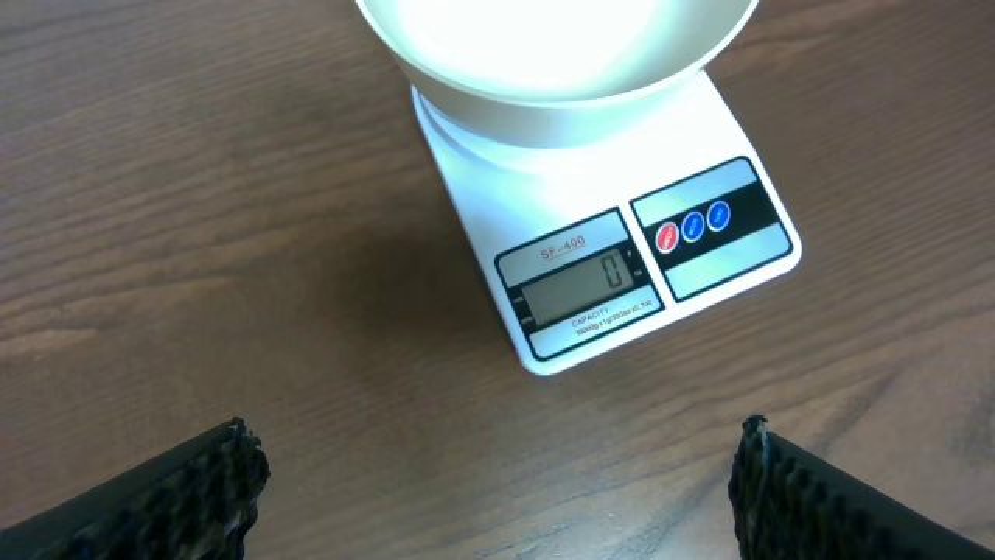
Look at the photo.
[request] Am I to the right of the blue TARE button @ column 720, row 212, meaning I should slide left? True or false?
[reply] false
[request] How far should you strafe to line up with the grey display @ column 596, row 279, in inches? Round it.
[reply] right: 2
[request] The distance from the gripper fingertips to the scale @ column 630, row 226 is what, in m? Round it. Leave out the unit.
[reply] 0.18
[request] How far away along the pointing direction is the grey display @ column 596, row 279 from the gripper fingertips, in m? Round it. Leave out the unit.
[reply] 0.15
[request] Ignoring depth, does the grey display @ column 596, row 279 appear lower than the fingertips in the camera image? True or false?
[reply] false
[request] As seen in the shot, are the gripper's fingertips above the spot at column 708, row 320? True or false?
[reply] false
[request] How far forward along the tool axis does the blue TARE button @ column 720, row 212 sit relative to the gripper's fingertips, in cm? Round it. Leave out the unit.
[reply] 17
